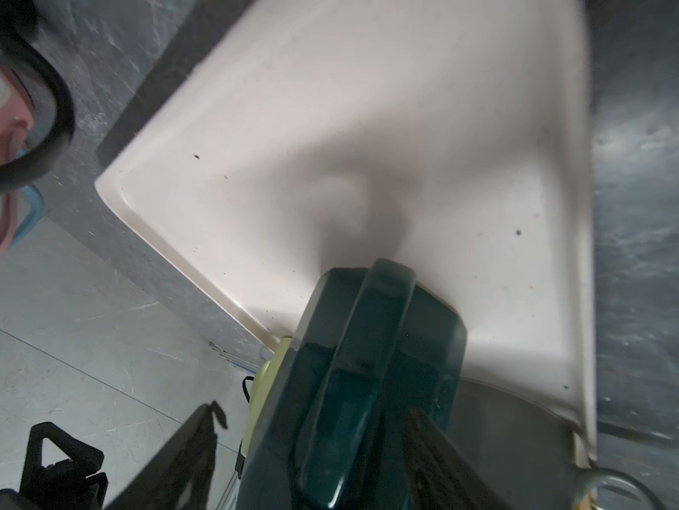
Find the distance between the spot at pixel <176, 422> and the camera.
=> Estimated at 663 mm.
What's the range from the camera to the spot at pixel <634, 49>?
=> Roughly 59 mm from the viewpoint.
Would the spot at pixel <571, 301> be more than 180 mm from the camera in this shot? Write 1 for yes and 0 for no.
=> 0
Measure how far the spot at pixel <575, 269> and the spot at pixel <140, 184> are from each other.
=> Around 225 mm.
How long would a straight line from the spot at pixel <571, 301> to the spot at pixel <634, 49> be?
=> Close to 71 mm.
